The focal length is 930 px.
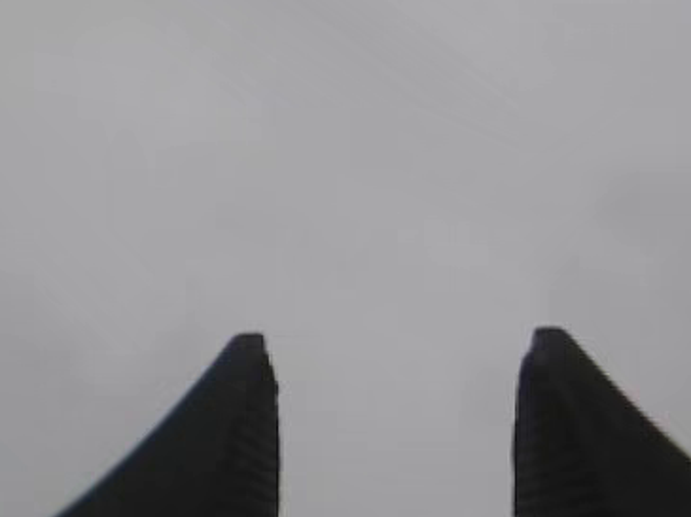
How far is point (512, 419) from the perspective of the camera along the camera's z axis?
0.344 meters

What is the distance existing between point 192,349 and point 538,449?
0.783 feet

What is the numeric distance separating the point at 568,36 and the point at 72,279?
7.46 inches

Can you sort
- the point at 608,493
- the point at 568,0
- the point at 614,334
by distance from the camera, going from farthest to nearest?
the point at 614,334
the point at 568,0
the point at 608,493

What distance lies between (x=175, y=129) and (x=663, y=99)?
0.171m

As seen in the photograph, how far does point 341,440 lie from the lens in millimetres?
342

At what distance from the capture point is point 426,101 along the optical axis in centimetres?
31.7

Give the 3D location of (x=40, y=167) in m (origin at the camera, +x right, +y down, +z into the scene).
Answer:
(-0.101, -0.031, 0.316)

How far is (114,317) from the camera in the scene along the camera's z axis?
0.329 metres

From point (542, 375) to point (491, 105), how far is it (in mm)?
226

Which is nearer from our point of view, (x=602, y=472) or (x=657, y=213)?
(x=602, y=472)

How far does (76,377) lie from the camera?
33.3 centimetres

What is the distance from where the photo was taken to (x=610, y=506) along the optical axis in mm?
80

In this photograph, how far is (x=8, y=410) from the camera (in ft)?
1.096

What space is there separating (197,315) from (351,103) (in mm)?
91

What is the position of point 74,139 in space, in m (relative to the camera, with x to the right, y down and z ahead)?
(-0.090, -0.040, 0.315)

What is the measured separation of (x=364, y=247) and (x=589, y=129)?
9.0cm

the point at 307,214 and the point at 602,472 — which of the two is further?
the point at 307,214

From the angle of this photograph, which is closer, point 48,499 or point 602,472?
point 602,472

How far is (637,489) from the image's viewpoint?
0.268ft

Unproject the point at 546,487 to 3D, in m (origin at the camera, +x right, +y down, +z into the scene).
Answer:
(0.022, 0.025, 0.103)

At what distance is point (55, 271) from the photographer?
32.4 cm

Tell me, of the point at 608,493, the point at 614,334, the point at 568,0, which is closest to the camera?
the point at 608,493
